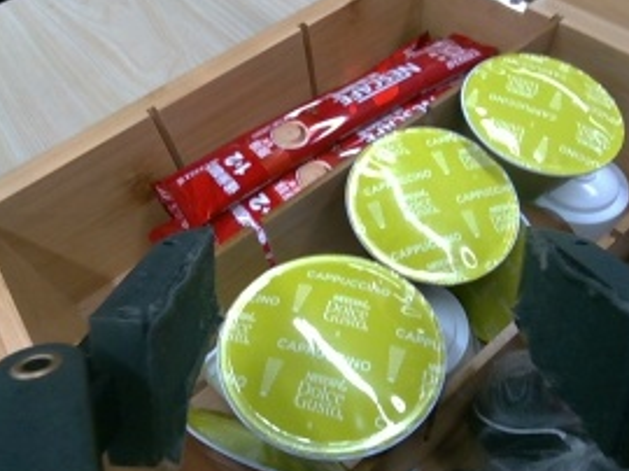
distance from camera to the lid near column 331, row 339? 11.7 centimetres
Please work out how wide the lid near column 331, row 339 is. 5.1 centimetres
